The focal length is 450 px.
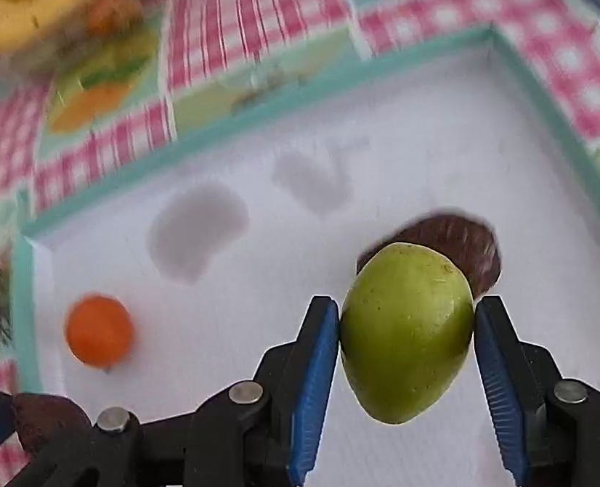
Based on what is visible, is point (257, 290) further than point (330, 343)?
Yes

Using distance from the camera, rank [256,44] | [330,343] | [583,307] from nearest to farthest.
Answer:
[330,343] → [583,307] → [256,44]

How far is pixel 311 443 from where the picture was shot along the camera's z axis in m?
0.079

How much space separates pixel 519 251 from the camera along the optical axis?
17.0 cm

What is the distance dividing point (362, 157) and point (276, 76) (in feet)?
0.242

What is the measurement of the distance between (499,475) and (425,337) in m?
0.090

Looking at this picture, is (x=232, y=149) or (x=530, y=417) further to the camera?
(x=232, y=149)

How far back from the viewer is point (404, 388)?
0.364 ft

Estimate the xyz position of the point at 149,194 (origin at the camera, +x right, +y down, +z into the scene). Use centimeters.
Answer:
(-8.3, -2.5, 23.3)

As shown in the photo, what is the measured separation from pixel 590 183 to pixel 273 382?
0.145 m

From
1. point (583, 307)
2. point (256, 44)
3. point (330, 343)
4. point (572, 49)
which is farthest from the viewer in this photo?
point (256, 44)

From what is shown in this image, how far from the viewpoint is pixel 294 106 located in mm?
205

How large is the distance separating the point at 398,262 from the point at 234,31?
21.1cm

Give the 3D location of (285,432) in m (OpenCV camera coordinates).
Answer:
(-0.004, 0.033, 0.074)

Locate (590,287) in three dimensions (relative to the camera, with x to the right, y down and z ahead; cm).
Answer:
(11.7, 2.1, 15.5)

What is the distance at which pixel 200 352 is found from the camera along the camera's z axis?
0.659ft

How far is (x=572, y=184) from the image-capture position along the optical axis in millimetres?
163

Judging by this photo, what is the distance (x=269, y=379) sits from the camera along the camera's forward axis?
0.087m

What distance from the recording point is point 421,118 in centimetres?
20.3

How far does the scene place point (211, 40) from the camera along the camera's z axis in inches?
10.35

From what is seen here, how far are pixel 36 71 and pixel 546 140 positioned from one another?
38.4 cm

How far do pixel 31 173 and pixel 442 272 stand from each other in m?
0.295

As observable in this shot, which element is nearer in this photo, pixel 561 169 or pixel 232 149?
pixel 561 169
